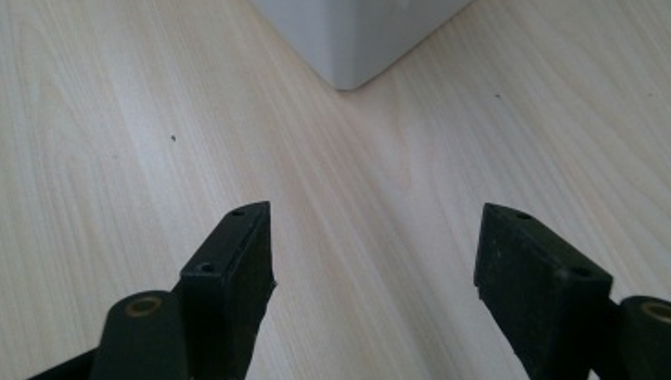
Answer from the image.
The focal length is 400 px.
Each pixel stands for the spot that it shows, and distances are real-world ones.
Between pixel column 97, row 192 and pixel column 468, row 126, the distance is 212 millimeters.
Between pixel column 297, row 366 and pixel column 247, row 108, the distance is 144 millimeters.
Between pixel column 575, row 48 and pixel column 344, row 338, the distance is 214 millimeters.
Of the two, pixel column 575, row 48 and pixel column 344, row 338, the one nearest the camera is pixel column 344, row 338.
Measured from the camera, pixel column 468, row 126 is 227 millimeters away.
